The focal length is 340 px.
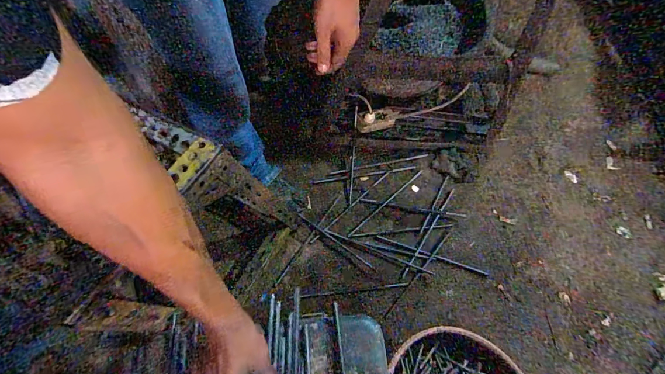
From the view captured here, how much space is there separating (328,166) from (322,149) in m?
0.05

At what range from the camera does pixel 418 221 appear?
37.02 inches

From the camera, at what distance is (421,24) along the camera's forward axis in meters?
1.05

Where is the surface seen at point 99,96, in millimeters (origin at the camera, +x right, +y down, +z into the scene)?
(-163, -64, 235)

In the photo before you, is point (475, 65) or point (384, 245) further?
point (475, 65)

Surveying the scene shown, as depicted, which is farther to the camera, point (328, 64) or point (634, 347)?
point (634, 347)

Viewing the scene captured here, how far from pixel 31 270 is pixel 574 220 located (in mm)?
1193

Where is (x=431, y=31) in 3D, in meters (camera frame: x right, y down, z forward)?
(0.311, -0.486, 1.054)

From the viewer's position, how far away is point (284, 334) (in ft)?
1.55

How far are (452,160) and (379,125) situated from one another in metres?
0.24

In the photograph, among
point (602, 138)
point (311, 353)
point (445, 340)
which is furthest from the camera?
point (602, 138)

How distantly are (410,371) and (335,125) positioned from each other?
2.127 ft

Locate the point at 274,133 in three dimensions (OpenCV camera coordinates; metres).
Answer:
(-0.160, -0.147, 0.925)

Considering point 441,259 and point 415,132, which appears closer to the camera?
point 441,259

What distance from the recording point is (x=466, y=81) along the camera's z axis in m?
1.04

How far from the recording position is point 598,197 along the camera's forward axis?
100.3 centimetres

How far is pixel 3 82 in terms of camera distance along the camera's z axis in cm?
16.5

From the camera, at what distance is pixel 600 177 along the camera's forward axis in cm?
101.7

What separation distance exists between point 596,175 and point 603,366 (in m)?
0.54

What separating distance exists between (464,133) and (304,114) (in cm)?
49.5

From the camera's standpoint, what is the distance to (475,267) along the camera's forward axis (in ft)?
2.95

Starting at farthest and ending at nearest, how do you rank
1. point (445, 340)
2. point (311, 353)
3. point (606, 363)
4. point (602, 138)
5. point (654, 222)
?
point (602, 138) → point (654, 222) → point (606, 363) → point (445, 340) → point (311, 353)

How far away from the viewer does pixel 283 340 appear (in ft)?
1.54
